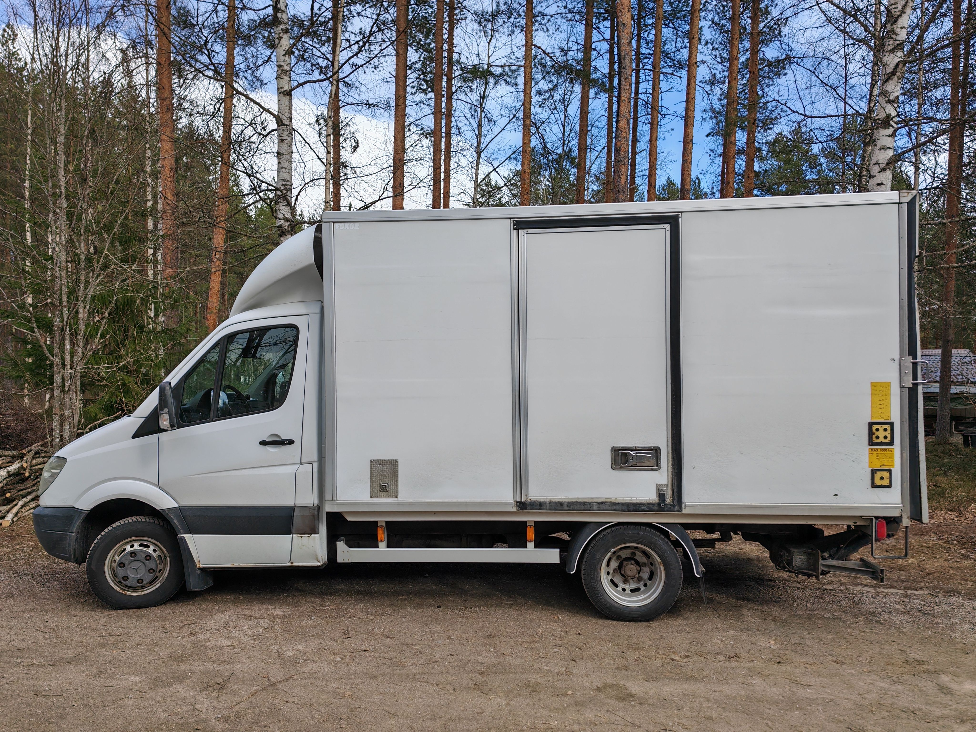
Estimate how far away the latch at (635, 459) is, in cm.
492.4
